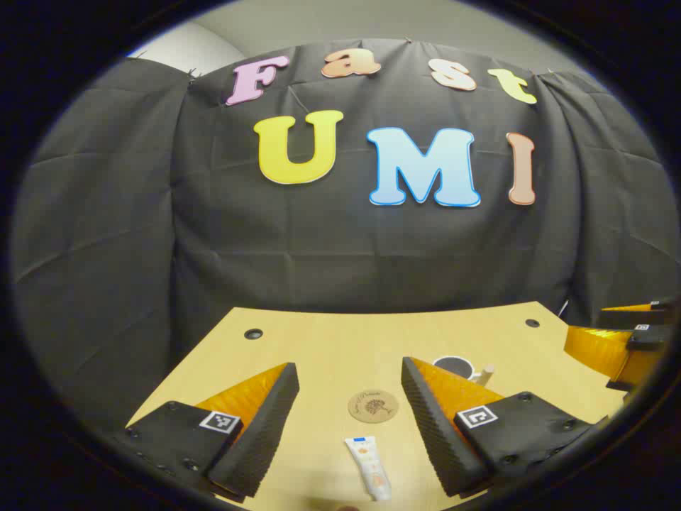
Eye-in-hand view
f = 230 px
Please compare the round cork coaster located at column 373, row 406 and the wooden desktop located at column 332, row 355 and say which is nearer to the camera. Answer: the round cork coaster
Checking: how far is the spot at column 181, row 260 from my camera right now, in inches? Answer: 36 in
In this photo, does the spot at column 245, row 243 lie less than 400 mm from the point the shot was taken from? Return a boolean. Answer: false
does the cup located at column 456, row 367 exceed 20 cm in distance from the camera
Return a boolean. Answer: true
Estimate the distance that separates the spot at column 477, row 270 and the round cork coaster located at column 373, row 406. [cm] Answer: 65 cm
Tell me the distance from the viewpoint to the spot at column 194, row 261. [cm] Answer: 90 cm
